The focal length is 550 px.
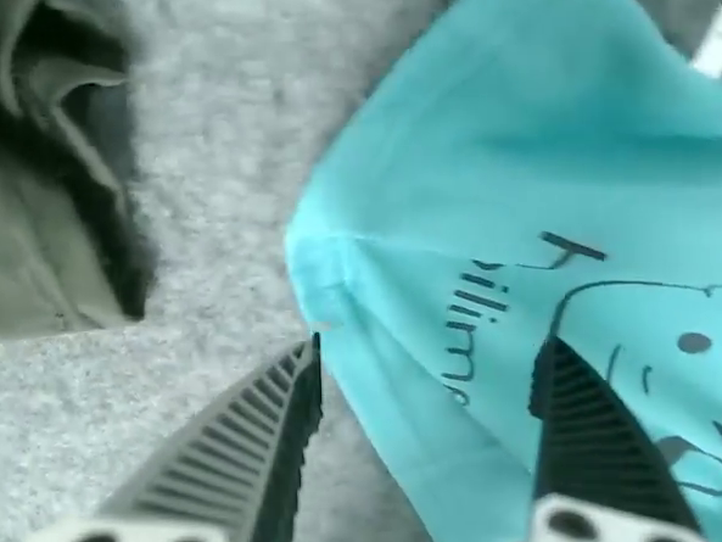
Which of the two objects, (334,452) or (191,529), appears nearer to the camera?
(191,529)

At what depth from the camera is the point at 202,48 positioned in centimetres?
13.4

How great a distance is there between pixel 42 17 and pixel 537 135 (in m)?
0.12

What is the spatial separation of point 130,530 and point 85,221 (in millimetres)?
102

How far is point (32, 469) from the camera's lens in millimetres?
218

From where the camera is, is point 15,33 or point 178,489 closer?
point 178,489

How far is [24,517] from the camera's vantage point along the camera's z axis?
0.23 m

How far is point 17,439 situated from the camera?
0.699 feet

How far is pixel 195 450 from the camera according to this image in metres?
0.09

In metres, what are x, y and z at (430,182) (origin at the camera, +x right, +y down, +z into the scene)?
(0.018, -0.023, 0.140)

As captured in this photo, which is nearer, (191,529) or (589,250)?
(191,529)

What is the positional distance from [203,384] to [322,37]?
0.418 ft

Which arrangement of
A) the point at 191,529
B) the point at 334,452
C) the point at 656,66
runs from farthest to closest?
the point at 334,452
the point at 656,66
the point at 191,529

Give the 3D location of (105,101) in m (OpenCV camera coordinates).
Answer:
(-0.066, -0.044, 0.142)

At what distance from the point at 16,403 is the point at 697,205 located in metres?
0.23

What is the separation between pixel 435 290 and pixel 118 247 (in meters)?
0.09

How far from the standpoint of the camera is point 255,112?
0.469 ft

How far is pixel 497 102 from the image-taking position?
0.13 metres

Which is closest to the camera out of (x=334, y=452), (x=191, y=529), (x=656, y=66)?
(x=191, y=529)

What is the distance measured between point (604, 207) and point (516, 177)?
0.073ft

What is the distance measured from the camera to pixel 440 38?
0.417ft

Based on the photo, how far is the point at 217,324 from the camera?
0.18 meters

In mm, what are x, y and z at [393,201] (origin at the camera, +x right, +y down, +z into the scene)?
(9, -18, 143)
